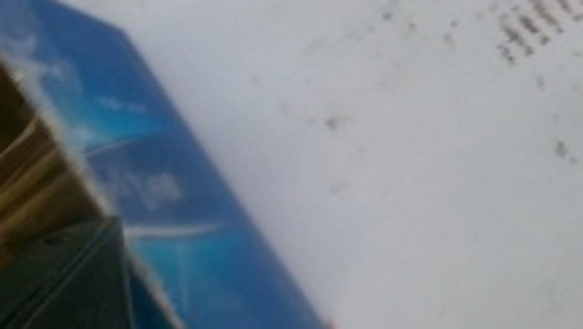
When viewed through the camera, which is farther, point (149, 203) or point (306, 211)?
point (306, 211)

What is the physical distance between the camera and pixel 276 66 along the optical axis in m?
0.386

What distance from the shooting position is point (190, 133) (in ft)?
1.266

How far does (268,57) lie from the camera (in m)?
0.387

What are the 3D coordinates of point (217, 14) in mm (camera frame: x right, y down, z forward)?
(-48, -97, 392)

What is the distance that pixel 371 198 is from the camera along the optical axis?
1.238 ft

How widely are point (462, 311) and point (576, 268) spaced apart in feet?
0.249

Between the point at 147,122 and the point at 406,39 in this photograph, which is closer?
the point at 147,122

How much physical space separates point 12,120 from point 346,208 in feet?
0.736

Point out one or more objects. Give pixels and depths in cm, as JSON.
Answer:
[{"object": "box", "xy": [198, 244], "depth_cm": 28.6}]

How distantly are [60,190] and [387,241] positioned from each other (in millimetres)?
197

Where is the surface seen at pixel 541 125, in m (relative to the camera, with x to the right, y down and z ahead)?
(0.156, -0.024, 0.358)

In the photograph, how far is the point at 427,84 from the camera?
0.370 m

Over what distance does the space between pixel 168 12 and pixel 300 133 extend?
11.9cm

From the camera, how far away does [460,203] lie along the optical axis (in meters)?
0.368

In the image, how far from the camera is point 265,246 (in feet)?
1.241

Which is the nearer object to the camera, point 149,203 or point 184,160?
point 149,203

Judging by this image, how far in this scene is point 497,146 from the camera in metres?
0.363
